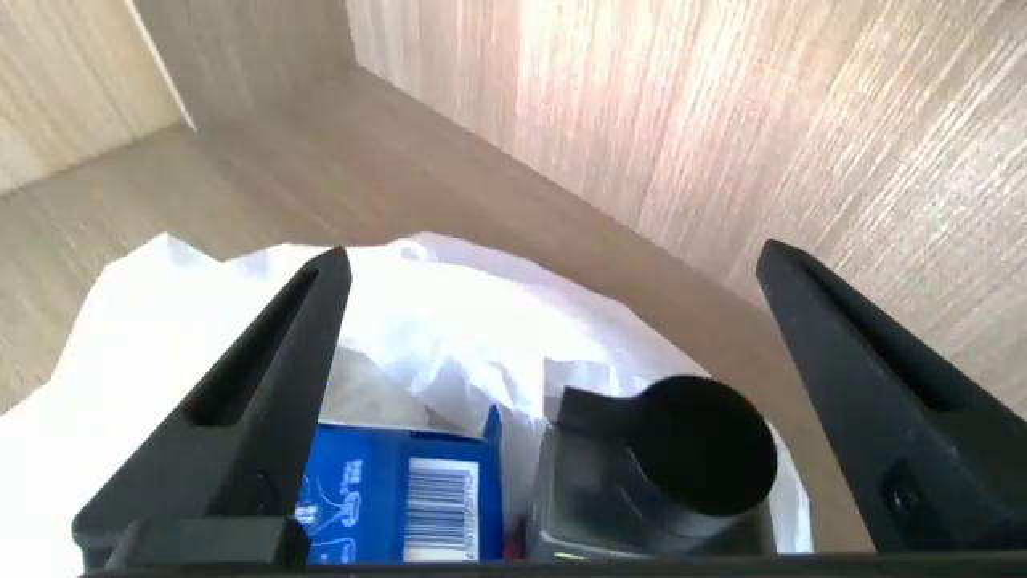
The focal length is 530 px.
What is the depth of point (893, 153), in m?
0.217
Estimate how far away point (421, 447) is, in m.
0.192
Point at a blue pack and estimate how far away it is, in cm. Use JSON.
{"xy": [401, 492], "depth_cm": 17.8}
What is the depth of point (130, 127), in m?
0.378
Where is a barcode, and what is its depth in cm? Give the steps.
Location: (440, 538)
Opposite edges: (406, 509), (477, 509)
Span in the image = 477 - 406 = 71 px
True span ≈ 2.5 cm
Depth = focal length · true span / span in the image = 530 · 2.5 / 71 = 18.7 cm
